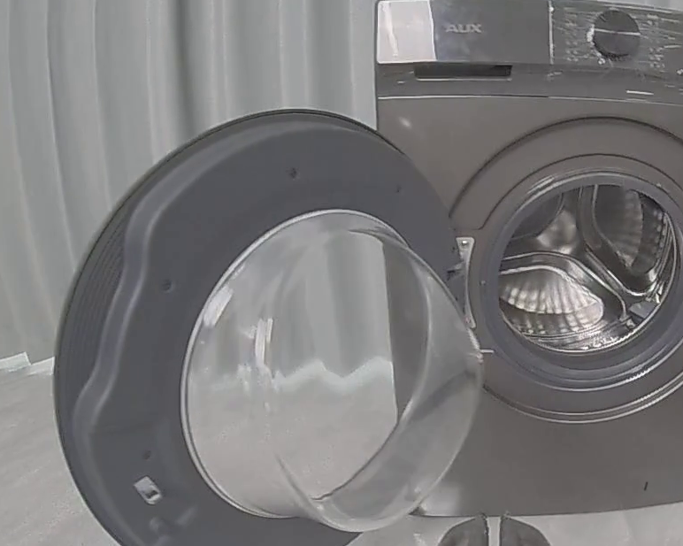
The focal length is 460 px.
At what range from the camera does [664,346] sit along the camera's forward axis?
1.864 feet

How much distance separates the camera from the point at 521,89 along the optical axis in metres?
0.511

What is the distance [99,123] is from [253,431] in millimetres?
1170

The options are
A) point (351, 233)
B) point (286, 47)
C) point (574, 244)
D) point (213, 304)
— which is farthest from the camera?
point (286, 47)

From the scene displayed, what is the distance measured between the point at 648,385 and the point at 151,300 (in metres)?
0.670

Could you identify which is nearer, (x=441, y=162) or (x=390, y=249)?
(x=390, y=249)

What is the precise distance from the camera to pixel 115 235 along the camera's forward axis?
1.050ft

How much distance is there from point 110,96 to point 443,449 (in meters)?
1.236

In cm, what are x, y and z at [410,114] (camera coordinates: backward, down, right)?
(-56.3, -20.0, 8.0)

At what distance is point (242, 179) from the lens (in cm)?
34.9

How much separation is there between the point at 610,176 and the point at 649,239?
16.5cm

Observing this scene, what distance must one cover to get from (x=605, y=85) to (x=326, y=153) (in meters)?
0.363

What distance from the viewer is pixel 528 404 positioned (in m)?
0.648

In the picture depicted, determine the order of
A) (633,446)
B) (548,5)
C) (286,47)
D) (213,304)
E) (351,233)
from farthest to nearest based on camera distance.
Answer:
(286,47), (633,446), (548,5), (351,233), (213,304)

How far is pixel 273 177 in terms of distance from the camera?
0.367 m

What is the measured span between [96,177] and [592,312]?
133.9 cm

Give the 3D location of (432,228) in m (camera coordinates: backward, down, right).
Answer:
(-0.512, -0.050, 0.100)

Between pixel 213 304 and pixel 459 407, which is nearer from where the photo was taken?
pixel 213 304

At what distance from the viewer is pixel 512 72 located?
50.6cm

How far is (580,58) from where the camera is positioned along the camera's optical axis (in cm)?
47.3

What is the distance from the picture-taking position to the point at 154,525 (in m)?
0.333

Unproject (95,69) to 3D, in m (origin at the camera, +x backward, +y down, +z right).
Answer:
(-1.165, -0.527, -0.682)

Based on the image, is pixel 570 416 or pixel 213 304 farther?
pixel 570 416
